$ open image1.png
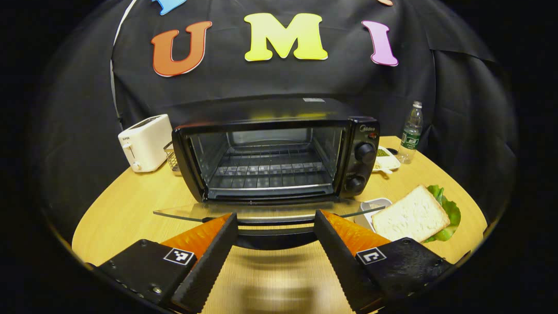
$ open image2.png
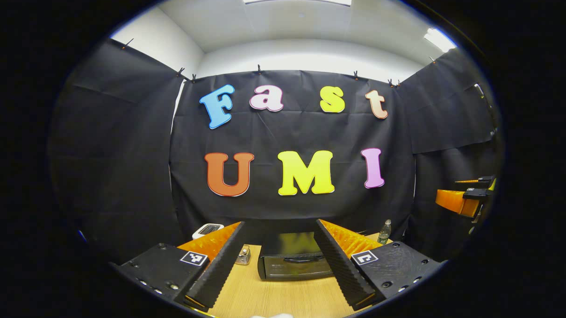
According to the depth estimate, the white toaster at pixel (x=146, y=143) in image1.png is 387 mm from the camera.
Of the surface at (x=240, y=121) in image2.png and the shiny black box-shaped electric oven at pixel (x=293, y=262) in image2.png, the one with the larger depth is the surface at (x=240, y=121) in image2.png.
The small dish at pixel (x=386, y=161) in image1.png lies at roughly 418 mm from the camera.
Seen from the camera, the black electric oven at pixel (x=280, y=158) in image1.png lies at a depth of 432 mm.
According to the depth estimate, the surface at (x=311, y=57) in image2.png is 1156 mm from the camera.
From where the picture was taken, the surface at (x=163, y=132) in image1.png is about 492 mm away.
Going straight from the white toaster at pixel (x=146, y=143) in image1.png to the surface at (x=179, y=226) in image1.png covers 315 mm.
